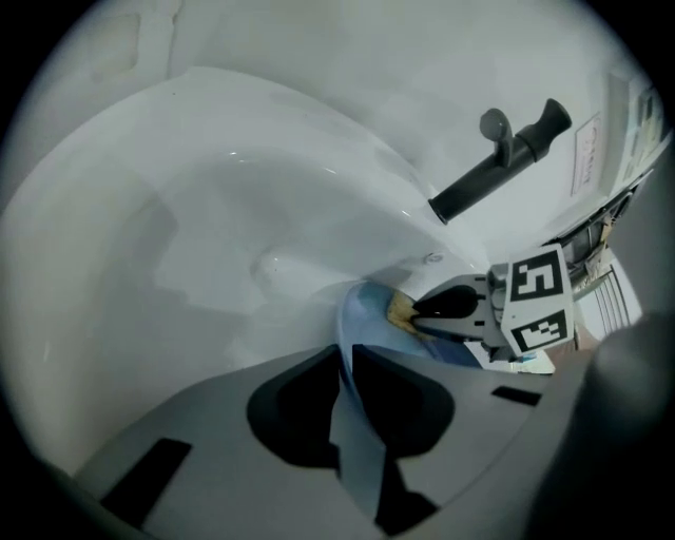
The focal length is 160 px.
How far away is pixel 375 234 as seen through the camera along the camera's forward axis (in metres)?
0.162

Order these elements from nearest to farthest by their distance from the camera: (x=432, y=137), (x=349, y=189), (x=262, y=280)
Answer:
1. (x=349, y=189)
2. (x=262, y=280)
3. (x=432, y=137)

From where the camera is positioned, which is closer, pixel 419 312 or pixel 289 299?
pixel 289 299

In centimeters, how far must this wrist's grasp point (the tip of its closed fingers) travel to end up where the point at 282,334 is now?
7.7

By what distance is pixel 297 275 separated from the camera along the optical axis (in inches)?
6.65

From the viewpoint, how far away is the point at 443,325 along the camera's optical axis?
6.89 inches

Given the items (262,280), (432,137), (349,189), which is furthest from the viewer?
(432,137)

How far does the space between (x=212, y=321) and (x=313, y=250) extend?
116mm

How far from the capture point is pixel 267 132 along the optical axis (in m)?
0.088

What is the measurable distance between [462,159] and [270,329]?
0.367 meters

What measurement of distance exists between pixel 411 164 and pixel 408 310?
0.224 m

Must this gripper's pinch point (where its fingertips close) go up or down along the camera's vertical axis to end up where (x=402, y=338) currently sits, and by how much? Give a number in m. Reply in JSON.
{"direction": "down", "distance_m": 0.040}

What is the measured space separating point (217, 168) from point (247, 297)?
10.9 centimetres

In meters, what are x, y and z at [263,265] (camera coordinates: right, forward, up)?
(-0.073, 0.146, 0.005)

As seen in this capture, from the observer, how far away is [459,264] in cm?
23.3

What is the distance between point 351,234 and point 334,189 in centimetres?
5.0

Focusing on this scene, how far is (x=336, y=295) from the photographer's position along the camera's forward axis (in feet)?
0.629

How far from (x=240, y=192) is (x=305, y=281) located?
10.8 centimetres

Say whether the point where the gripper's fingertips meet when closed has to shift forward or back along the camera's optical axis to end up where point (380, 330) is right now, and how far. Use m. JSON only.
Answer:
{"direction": "forward", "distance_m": 0.079}

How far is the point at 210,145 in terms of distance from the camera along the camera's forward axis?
0.064 m

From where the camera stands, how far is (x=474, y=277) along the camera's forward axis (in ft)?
0.604

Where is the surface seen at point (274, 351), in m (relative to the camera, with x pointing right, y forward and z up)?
(-0.064, 0.142, -0.082)

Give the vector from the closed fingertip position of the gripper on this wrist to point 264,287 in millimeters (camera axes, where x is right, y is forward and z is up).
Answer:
(-81, 37, 36)

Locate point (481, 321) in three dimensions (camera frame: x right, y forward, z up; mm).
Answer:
(168, 146, -61)

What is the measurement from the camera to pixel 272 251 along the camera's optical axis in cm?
14.8

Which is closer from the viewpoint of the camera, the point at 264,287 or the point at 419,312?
the point at 264,287

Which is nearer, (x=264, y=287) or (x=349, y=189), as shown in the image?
(x=349, y=189)
